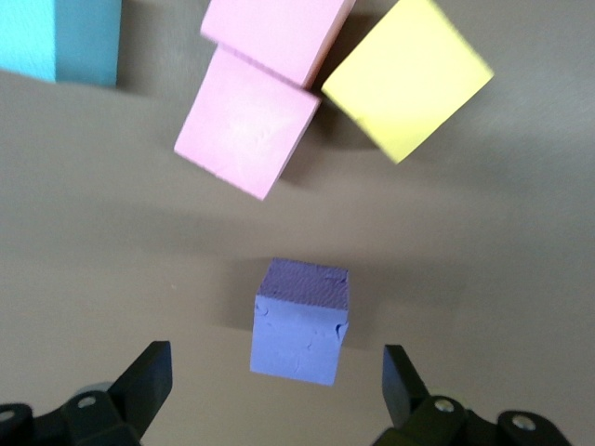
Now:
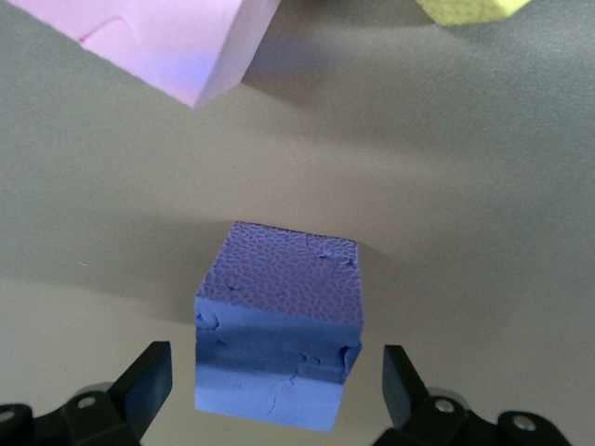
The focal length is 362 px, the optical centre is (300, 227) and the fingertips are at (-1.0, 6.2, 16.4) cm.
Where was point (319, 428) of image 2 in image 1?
[325, 382]
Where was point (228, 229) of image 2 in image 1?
[268, 262]
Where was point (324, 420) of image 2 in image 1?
[329, 375]
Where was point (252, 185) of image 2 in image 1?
[284, 236]
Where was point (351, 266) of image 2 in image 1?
[344, 282]
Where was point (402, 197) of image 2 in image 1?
[373, 242]
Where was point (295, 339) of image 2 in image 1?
[311, 320]
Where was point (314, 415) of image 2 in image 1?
[322, 372]
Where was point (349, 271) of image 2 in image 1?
[342, 285]
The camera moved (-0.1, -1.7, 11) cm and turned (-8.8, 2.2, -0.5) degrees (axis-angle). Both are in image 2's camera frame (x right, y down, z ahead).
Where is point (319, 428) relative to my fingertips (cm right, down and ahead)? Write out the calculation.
In image 1: (325, 382)
Lens distortion: small
With the camera's turn undone = (325, 382) rotated by (8.8, -2.2, 0.5) degrees = (309, 320)
Parallax in y = 320 - 428 = -108 px
Pixels from centre = 320 - 227 = 93 px
Depth = (focal length · move down - pixels from centre · move ahead) / parallax = (362 · (-1.7) - 93 · 11) / (-108) = (-615.4 - 1023) / (-108) = -1638.4 / (-108) = 15.2 cm
Right of the camera ≈ 0.8 cm
Down from the camera ≈ 8.6 cm
Offset = (right, down, depth) - fingertips = (0.8, 8.6, 15.2) - (-1.0, 6.2, 16.4) = (1.8, 2.4, -1.2) cm
Would the fingertips close on that exact spot? no
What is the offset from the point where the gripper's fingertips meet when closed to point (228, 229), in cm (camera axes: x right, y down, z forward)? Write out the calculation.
In image 1: (268, 262)
Lens distortion: small
With the camera's turn undone = (268, 262) rotated by (8.8, -2.2, 0.5) degrees = (254, 206)
Parallax in x = 254 - 228 = 26 px
Pixels from centre = 254 - 300 = -46 px
Depth = (focal length · move right - pixels from centre · move ahead) / parallax = (362 · (-0.1) - (-46) · 11) / 26 = (-36.2 - (-506)) / 26 = 469.8 / 26 = 18.1 cm
Right of the camera = (x - centre x) · depth / focal length = (228 - 300) · 18.1 / 362 = -3.6 cm
Down from the camera = (y - centre y) · depth / focal length = (229 - 227) · 18.1 / 362 = 0.1 cm
Offset = (right, down, depth) - fingertips = (-3.6, 0.1, 18.1) - (-1.0, 6.2, 16.4) = (-2.6, -6.1, 1.7) cm
Would the fingertips close on that exact spot? no
